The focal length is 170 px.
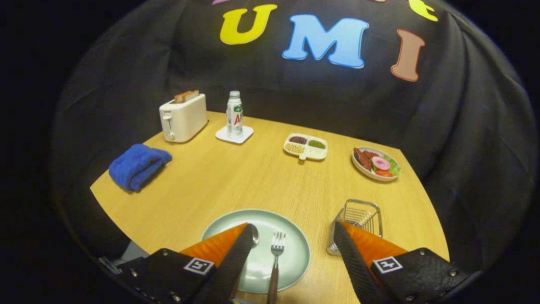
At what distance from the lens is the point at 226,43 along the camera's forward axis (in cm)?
61.7

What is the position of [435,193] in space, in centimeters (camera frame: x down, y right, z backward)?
(23.6, 83.8, -51.5)

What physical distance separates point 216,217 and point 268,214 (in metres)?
0.111

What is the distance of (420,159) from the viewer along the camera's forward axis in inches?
23.58

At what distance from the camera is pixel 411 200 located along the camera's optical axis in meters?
0.346

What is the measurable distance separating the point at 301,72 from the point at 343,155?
1.362 feet

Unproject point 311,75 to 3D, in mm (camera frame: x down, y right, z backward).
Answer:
(-359, 154, -596)

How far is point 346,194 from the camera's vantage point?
0.393m

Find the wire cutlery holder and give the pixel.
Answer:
(358,214)

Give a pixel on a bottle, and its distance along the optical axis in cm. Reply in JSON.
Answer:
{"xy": [234, 115], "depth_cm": 57.4}

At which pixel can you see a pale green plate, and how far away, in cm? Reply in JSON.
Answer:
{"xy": [292, 229], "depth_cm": 29.5}

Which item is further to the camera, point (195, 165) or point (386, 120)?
point (386, 120)

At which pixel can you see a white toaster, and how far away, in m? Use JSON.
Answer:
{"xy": [183, 117], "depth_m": 0.527}

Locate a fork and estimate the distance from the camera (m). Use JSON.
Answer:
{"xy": [275, 265], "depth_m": 0.221}

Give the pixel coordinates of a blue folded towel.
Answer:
(138, 166)

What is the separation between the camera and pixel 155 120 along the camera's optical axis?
87.7 cm

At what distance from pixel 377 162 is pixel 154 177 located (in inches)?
27.84

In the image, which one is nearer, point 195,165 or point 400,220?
point 400,220

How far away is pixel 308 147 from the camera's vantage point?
56.7 cm

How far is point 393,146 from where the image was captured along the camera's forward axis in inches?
24.94

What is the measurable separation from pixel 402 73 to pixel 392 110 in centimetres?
19.9

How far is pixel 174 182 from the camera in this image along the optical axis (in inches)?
15.57

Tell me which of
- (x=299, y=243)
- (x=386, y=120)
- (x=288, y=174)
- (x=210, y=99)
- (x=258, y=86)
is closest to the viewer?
(x=299, y=243)
